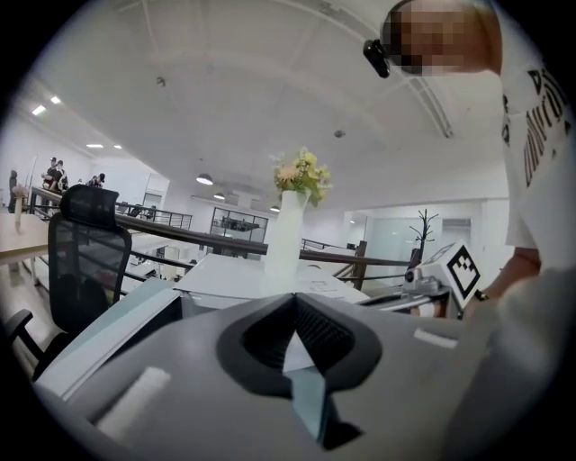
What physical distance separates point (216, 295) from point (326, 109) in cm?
303.1

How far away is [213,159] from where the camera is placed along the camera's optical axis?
3.66 m

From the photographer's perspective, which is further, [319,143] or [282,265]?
[319,143]

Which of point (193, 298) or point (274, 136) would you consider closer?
point (193, 298)

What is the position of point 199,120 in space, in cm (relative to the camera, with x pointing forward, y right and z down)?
(219.9, -202.0, -240.3)

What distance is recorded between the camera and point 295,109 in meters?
2.10

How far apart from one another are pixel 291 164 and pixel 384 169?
3.60 meters

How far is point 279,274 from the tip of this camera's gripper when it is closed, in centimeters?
24.8

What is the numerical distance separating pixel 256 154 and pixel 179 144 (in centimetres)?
225.8

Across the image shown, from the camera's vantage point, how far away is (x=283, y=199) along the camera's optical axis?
1.231 ft

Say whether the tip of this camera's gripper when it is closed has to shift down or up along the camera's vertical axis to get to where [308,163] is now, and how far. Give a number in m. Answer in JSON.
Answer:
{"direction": "up", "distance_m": 0.222}

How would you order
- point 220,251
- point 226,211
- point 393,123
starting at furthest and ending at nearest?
point 226,211 > point 393,123 > point 220,251

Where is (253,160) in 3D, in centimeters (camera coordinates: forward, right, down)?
(373.2, -110.7, -201.9)

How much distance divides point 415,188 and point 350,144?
1.74 m

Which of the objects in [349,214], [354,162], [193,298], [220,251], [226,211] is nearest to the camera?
[193,298]

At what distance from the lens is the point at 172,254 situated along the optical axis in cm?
469.6

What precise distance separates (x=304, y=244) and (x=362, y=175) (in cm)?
333.8

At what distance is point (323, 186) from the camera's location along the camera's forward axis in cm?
39.3

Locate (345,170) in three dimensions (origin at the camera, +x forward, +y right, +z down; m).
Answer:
(3.671, 1.603, -1.704)

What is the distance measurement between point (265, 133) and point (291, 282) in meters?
3.40

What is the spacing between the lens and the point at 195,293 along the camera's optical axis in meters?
0.19

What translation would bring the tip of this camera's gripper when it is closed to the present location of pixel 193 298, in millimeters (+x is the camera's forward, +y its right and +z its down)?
(77, -173, 66)

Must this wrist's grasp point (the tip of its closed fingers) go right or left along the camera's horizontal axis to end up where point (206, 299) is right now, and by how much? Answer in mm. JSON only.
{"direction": "left", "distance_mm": 151}

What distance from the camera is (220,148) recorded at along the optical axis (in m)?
3.17

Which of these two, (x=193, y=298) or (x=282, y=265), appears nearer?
(x=193, y=298)

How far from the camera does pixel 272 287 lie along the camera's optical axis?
27.4cm

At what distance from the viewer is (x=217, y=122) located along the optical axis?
2337 mm
